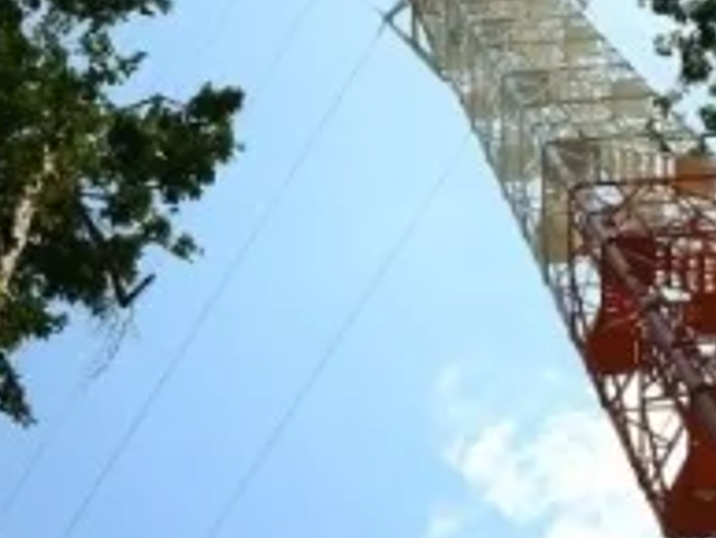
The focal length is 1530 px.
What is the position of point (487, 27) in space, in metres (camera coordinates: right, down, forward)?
(1.52, -2.86, 18.22)

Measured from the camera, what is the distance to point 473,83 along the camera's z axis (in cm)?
1842

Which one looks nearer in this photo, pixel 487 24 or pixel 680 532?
pixel 680 532

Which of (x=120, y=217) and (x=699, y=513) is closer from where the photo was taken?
(x=699, y=513)

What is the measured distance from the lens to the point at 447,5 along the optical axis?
1907 centimetres

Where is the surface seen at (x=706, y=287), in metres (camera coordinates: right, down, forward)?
(3.24, 0.17, 14.64)

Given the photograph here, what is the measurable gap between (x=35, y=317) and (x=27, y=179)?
2.04m

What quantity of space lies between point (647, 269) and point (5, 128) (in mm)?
6192

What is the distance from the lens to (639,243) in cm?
1498

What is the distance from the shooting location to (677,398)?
1320 cm

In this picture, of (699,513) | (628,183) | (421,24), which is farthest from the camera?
(421,24)

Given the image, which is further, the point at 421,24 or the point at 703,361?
the point at 421,24

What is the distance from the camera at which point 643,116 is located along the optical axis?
16712mm

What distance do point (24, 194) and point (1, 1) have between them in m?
1.93

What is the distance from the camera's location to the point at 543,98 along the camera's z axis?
16962 mm

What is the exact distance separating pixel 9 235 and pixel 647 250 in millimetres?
6084

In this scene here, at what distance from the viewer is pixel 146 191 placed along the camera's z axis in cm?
1605

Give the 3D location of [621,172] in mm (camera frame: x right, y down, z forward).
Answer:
(2695, -1000, 16026)

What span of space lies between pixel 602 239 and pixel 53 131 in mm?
5347

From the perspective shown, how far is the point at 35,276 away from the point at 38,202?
1.68 meters

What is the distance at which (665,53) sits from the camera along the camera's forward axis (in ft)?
36.3

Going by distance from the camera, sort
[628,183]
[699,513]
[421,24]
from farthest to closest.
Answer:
1. [421,24]
2. [628,183]
3. [699,513]

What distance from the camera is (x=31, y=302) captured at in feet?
50.9
